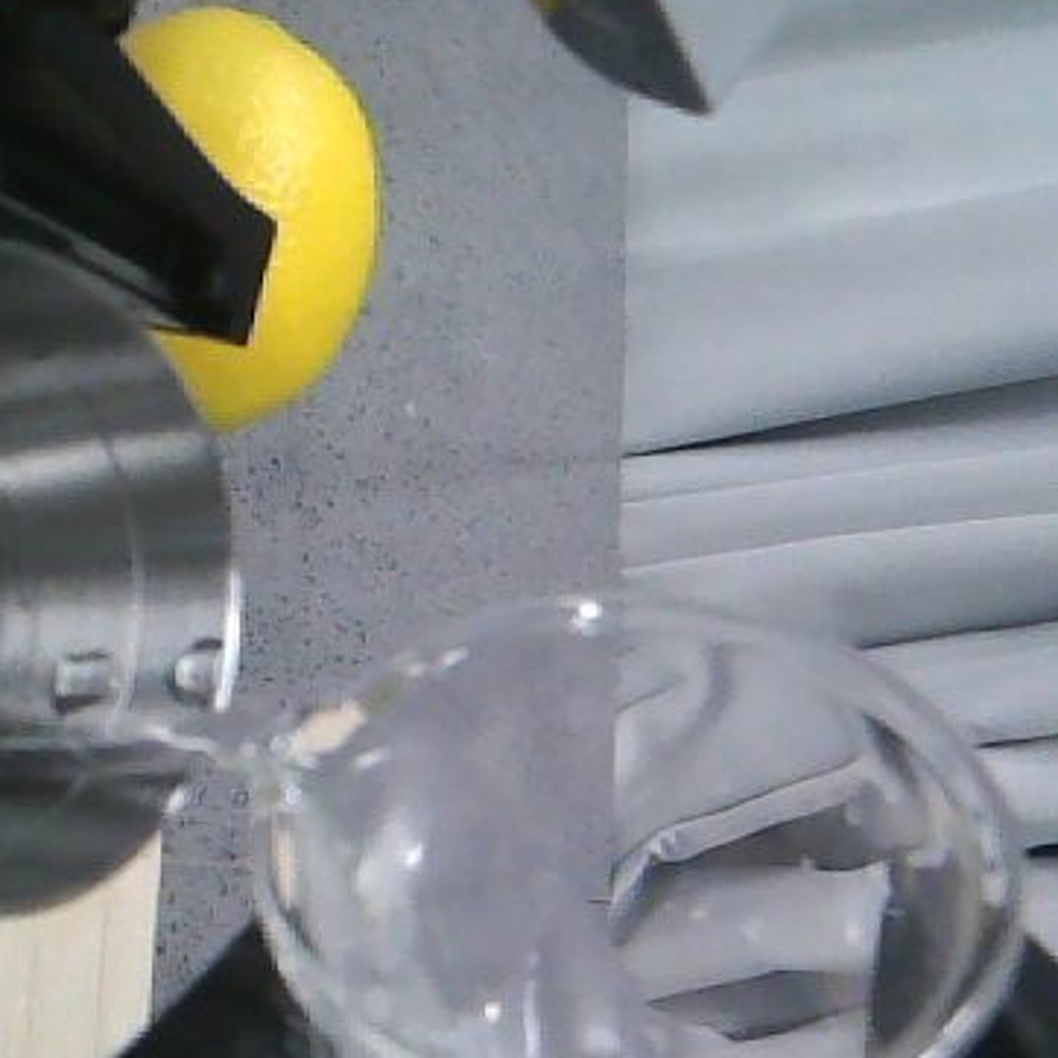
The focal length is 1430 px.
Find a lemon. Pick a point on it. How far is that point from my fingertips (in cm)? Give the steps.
Where the fingertips would meet: at (647, 977), depth ≈ 11.7 cm
Lemon: at (255, 94), depth ≈ 27.0 cm
Ahead = object depth − fingertip depth = 27.0 − 11.7 = 15.3 cm
Right of the fingertips ≈ -7.2 cm
Down from the fingertips ≈ -12.4 cm
Straight-line distance = √(ahead² + right² + down²) = √(15.3² + (-7.2)² + (-12.4)²) = 21.0 cm
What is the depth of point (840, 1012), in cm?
12.5
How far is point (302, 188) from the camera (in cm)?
27.3
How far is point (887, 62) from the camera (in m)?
0.693
